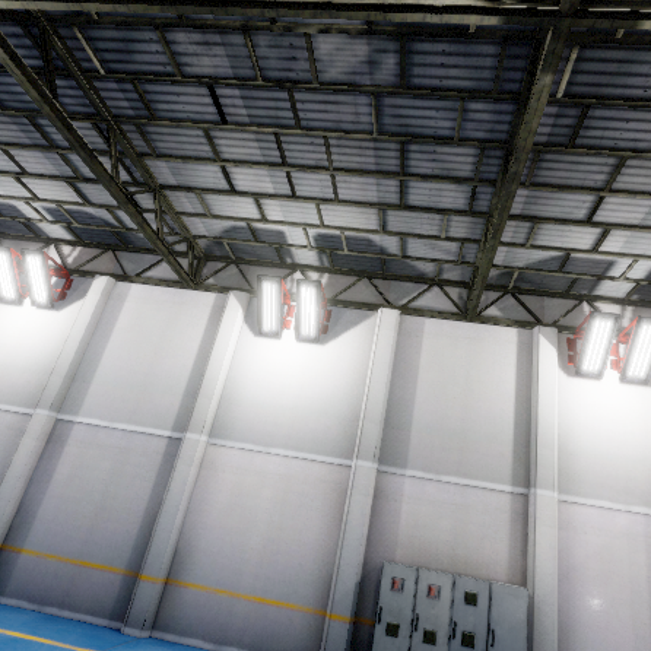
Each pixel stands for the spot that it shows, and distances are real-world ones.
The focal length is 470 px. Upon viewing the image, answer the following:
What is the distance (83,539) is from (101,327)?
17.5 ft

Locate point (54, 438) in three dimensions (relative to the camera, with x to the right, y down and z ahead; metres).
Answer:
(-6.58, 2.80, 11.98)

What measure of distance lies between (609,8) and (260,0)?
3.87 m

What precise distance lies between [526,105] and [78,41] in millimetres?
7264

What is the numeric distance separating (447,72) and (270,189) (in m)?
4.65

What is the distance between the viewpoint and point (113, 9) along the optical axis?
6173 millimetres

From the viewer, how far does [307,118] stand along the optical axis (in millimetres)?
8512

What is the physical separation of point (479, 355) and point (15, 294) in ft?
41.5

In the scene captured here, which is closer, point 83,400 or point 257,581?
point 257,581

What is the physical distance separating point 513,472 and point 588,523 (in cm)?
178

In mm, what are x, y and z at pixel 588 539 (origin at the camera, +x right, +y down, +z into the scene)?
(5506, 4464, 9200)

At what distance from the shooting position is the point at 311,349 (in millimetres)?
11990

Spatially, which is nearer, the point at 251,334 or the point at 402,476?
the point at 402,476

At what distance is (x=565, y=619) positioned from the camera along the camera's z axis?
868 centimetres

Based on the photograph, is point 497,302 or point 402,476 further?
point 497,302

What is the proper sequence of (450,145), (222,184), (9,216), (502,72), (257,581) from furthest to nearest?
(9,216) → (222,184) → (257,581) → (450,145) → (502,72)

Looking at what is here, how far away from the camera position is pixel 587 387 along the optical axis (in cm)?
1052

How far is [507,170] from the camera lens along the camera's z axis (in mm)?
7988

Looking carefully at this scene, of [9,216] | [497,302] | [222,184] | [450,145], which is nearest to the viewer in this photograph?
[450,145]

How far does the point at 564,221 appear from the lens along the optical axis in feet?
30.4

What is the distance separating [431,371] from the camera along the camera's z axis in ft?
37.0

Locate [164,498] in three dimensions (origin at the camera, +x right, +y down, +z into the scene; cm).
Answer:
(-358, 391, 1074)

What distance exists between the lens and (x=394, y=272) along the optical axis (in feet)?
41.0
